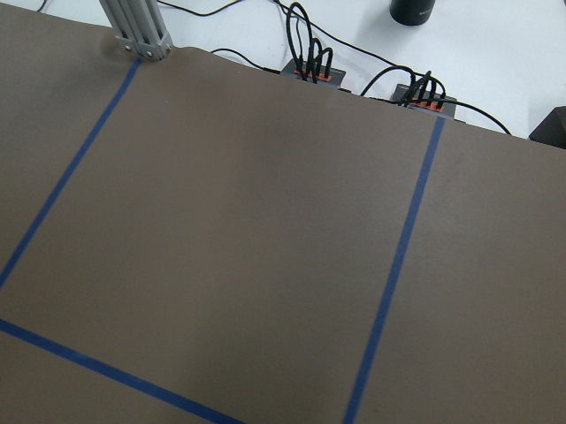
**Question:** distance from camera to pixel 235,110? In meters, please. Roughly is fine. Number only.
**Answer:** 0.51

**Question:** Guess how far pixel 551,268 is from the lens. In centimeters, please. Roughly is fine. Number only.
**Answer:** 42

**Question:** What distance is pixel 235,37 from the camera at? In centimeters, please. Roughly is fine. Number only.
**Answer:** 70

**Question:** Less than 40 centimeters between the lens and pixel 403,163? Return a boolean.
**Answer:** false

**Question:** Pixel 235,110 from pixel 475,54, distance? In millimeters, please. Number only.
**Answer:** 421

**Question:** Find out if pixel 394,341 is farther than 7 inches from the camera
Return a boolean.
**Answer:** true

